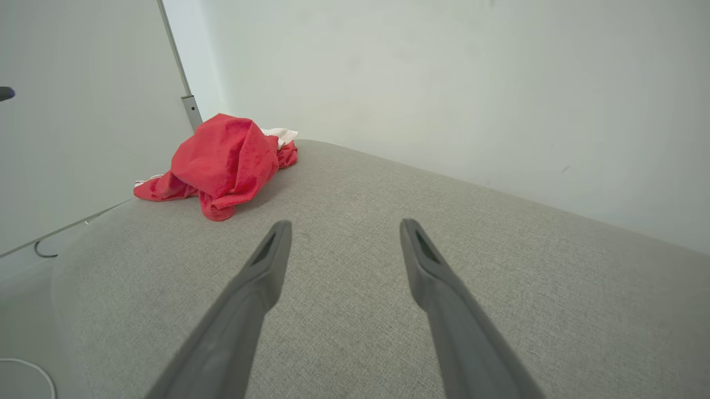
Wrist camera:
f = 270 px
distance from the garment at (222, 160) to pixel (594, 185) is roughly 58.1 centimeters
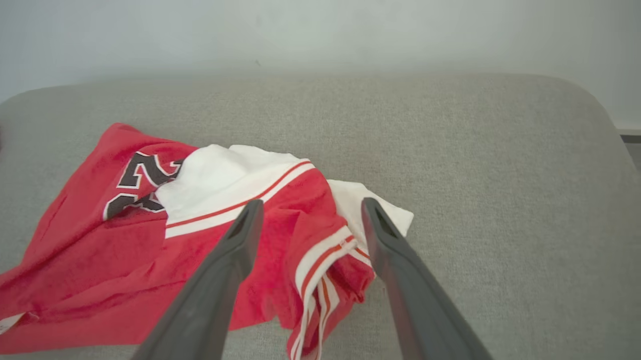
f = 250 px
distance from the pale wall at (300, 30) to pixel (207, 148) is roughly 31.4 centimeters
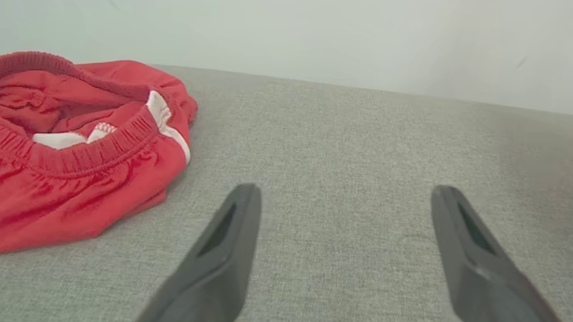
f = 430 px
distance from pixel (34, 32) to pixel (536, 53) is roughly 71.4 centimeters
